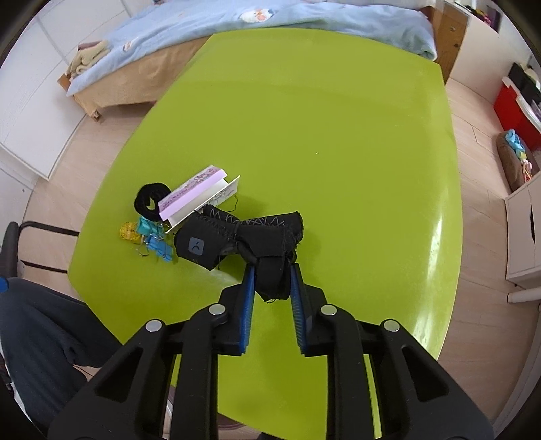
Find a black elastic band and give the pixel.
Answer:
(150, 200)

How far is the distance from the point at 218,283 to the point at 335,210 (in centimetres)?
11.0

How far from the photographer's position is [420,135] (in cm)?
17.6

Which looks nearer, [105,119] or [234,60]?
[234,60]

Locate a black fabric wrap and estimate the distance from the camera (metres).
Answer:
[243, 237], 0.124 metres

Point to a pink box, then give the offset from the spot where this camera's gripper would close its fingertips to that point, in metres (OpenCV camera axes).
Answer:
(193,196), offset (-0.063, -0.055, 0.029)

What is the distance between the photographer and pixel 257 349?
13.5 cm

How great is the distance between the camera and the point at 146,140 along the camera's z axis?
0.229 metres

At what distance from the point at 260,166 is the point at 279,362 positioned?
0.545 ft

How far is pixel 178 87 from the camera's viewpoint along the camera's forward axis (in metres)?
0.262

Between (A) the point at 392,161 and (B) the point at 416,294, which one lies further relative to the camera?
(A) the point at 392,161

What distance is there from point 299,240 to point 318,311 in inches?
2.46

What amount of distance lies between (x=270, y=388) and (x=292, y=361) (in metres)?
0.031

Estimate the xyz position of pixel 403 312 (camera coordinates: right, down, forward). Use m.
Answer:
(0.105, 0.073, 0.128)

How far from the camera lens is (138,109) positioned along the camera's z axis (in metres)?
0.932

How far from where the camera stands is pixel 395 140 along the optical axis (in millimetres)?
177

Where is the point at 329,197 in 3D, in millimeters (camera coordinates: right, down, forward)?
(49, -18, 167)

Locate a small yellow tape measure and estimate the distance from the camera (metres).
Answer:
(128, 232), 0.169 metres

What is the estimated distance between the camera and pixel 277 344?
13.5cm

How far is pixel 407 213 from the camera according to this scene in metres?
0.153

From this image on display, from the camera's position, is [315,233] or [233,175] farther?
[233,175]
